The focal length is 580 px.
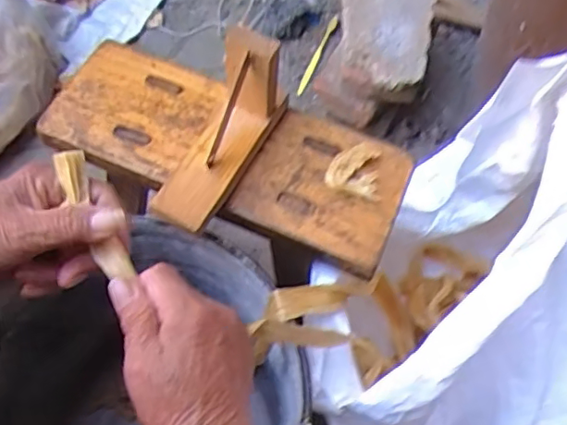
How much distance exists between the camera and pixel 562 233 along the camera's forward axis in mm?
295

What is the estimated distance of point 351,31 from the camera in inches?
34.39

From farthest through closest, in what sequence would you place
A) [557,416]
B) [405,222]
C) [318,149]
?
[405,222] → [318,149] → [557,416]

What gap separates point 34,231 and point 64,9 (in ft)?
2.869

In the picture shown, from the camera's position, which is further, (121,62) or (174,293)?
(121,62)

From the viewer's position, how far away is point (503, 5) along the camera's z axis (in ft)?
2.380

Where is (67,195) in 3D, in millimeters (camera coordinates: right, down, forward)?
(-134, -11, 361)

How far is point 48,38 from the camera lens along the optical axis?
3.205 ft

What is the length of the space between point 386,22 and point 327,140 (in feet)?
1.377

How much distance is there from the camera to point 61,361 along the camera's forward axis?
0.683 meters

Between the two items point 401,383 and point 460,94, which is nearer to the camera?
point 401,383

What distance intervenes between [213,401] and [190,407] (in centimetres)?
1.2

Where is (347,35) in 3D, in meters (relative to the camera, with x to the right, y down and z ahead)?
(0.097, -0.269, 0.882)

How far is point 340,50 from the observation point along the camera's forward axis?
884 mm

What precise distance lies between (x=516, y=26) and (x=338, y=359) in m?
0.468

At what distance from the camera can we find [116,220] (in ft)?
1.106

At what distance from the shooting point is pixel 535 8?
664mm

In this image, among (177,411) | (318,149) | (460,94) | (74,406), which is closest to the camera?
(177,411)

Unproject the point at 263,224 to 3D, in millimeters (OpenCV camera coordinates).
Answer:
(-17, 10, 477)

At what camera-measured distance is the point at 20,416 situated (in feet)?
1.963

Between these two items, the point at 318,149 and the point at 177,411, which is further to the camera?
the point at 318,149

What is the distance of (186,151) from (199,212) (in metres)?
0.070

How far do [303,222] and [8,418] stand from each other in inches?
14.14
